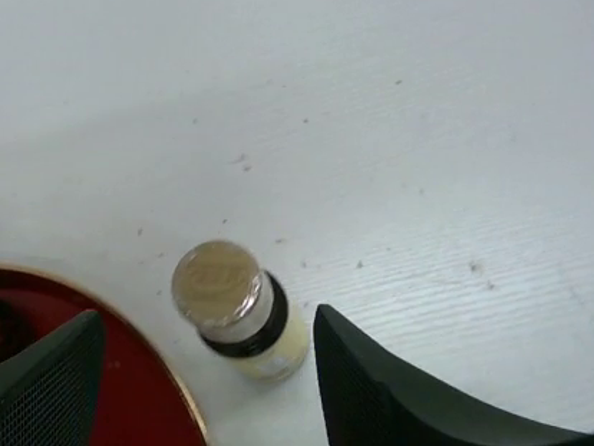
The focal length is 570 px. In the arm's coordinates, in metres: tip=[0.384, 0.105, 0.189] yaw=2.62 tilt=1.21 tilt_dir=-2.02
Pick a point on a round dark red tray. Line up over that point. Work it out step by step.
Round dark red tray: at (148, 442)
Spot straight below the gripper: (231, 340)
Offset right in the picture: about -0.073 m
Offset up in the picture: about -0.031 m
Picture right, in the arm's axes = (cos(yaw), sin(yaw)) = (cos(2.62), sin(2.62)) = (-0.867, 0.498)
Picture up, in the arm's axes = (-sin(yaw), cos(yaw)) = (-0.498, -0.867)
Move = offset right * picture right + offset up * picture up = -0.073 * (-0.867, 0.498) + (-0.031) * (-0.498, -0.867) = (0.079, -0.009) m
Goal = tip + move = (0.384, 0.105) + (0.079, -0.009) = (0.463, 0.096) m
Length of the move = sqrt(0.079^2 + (-0.009)^2) = 0.080 m
Lined up already (within 0.02 m)? 0.080 >= 0.02, so no
